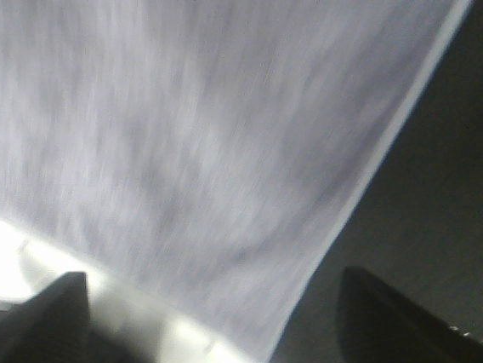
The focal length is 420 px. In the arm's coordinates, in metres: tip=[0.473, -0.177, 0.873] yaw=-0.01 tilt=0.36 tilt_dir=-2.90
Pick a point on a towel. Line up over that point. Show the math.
Towel: pixel (194, 128)
Going straight down, the gripper lands at: (287, 150)
Offset right in the image ≈ -0.054 m
Offset up in the image ≈ 0.005 m
Image right, in the arm's axes = (cos(yaw), sin(yaw)) = (cos(-0.01), sin(-0.01)) = (1.000, -0.010)
Image up, in the arm's axes = (-sin(yaw), cos(yaw)) = (0.010, 1.000)
Move = offset right × image right + offset up × image up = -0.054 × (1.000, -0.010) + 0.005 × (0.010, 1.000) = (-0.054, 0.006) m
Target = tip + move = (0.473, -0.177) + (-0.054, 0.006) = (0.419, -0.171) m
Length of the move = √((-0.054)² + 0.006²) = 0.054 m
Lined up before the move (within 0.02 m)? 0.054 ≥ 0.02, so no
